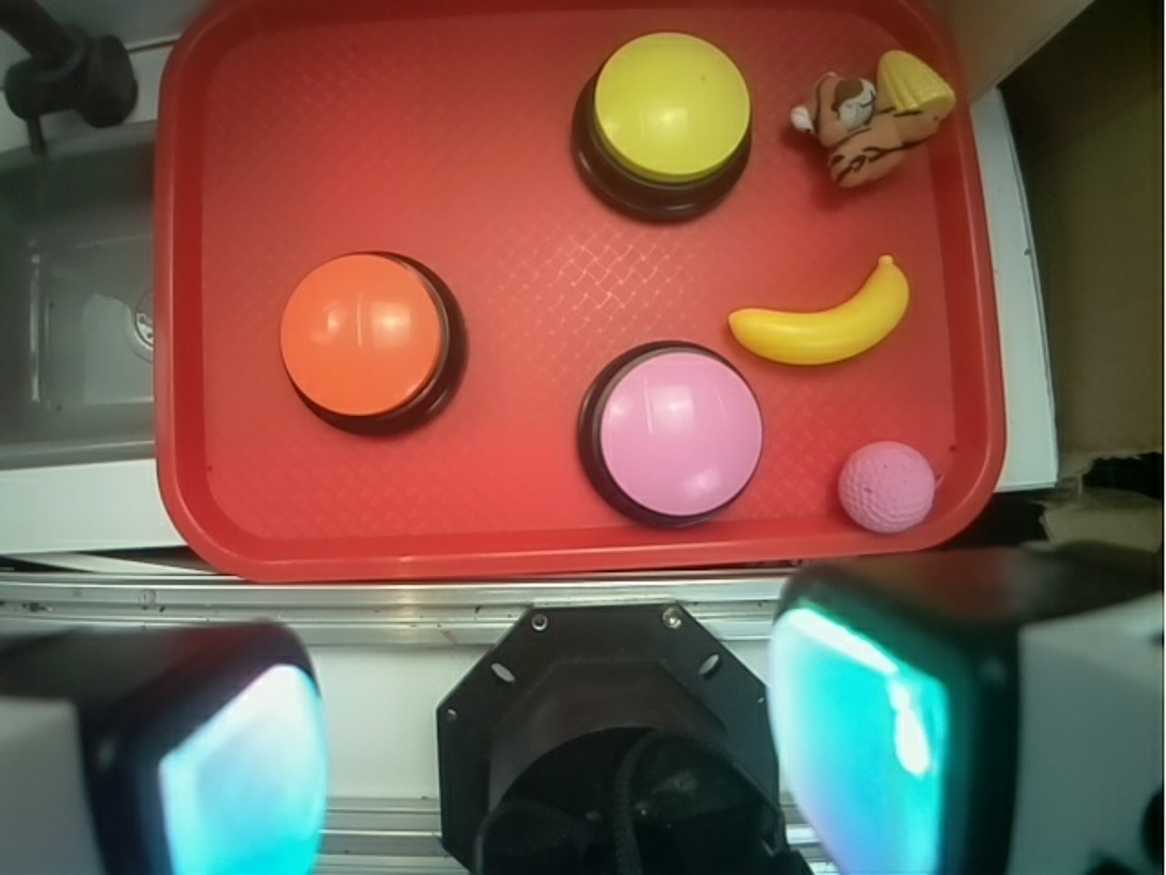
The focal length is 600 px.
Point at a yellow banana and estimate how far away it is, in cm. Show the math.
Location: (828, 336)
Opposite edges: (749, 350), (908, 291)
Apparent span = sqrt((908 - 749)**2 + (350 - 291)**2) = 170 px
Physical span ~ 8.3 cm
Depth = focal length * physical span / apparent span = 600 * 8.3 / 170 = 29.3 cm
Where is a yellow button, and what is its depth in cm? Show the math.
Location: (669, 92)
Opposite edges: (594, 108), (749, 108)
Apparent span = 749 - 594 = 155 px
Physical span ~ 6.9 cm
Depth = focal length * physical span / apparent span = 600 * 6.9 / 155 = 26.7 cm
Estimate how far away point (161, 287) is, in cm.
28.3
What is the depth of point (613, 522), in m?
0.290
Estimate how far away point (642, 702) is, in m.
0.219
